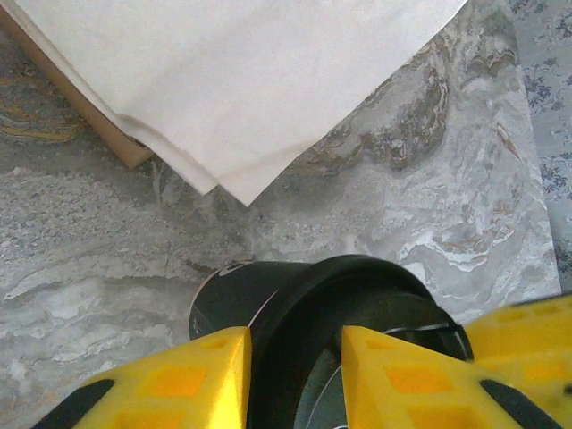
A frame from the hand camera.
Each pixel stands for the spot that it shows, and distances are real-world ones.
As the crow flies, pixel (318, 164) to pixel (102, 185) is 5.2 in.
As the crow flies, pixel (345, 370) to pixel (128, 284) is 5.3 in.
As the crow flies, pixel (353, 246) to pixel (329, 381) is 6.6 in.
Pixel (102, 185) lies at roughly 6.8 in from the camera.
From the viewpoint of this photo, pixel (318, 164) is 9.4 in away.
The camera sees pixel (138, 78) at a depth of 6.1 in.
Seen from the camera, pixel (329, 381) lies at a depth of 3.6 in.
